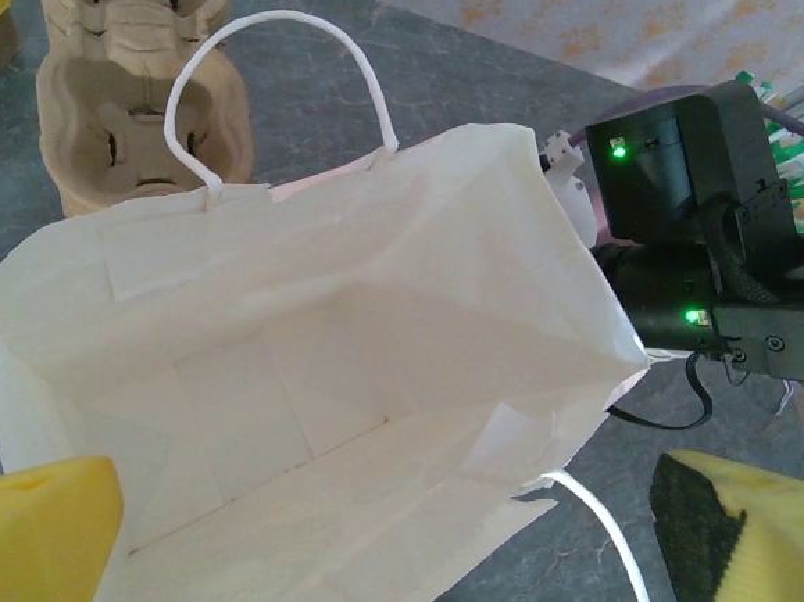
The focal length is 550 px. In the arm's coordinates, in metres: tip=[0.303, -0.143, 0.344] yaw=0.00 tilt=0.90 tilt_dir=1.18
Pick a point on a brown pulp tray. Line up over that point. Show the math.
Brown pulp tray: at (132, 97)
Going straight down, the gripper lands at: (181, 482)
Gap right in the picture: about -0.065 m
Gap up in the picture: about 0.216 m
Picture right, in the arm's axes = (cos(yaw), sin(yaw)) = (cos(0.00), sin(0.00)) = (1.000, 0.000)
Picture up, in the arm's axes = (-sin(yaw), cos(yaw)) = (0.000, 1.000)
Move = gap right * picture right + gap up * picture up = -0.065 * (1.000, 0.000) + 0.216 * (0.000, 1.000) = (-0.065, 0.216) m
Goal = tip + move = (0.303, -0.143) + (-0.065, 0.216) = (0.238, 0.073) m
Length of the move = sqrt((-0.065)^2 + 0.216^2) = 0.226 m
Lined up before moving (within 0.02 m)? 0.226 >= 0.02, so no
